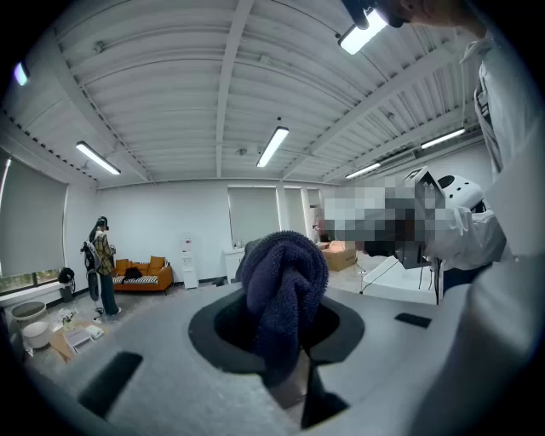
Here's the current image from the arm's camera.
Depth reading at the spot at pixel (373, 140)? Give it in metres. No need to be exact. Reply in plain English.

The image puts the spot at pixel (373, 140) at a depth of 2.2 m.

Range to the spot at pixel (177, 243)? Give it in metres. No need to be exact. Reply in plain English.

The depth of the spot at pixel (177, 243) is 2.7 m.

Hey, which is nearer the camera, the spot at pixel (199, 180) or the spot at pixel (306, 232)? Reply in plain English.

Of the spot at pixel (199, 180) and the spot at pixel (306, 232), nearest the camera position is the spot at pixel (199, 180).

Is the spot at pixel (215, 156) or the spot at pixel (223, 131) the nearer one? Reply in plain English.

Between the spot at pixel (215, 156) and the spot at pixel (223, 131), the one closer to the camera is the spot at pixel (223, 131).

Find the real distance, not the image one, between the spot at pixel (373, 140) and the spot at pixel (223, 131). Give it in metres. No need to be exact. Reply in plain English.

A string stretched from the spot at pixel (373, 140) to the spot at pixel (223, 131) would measure 3.1 m.

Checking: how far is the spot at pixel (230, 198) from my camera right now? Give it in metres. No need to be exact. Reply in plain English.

The estimated depth of the spot at pixel (230, 198) from the camera is 3.4 m.

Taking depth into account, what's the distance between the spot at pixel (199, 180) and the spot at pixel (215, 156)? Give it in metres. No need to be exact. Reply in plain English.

In the real scene, the spot at pixel (199, 180) and the spot at pixel (215, 156) are separated by 1.0 m, point to point.

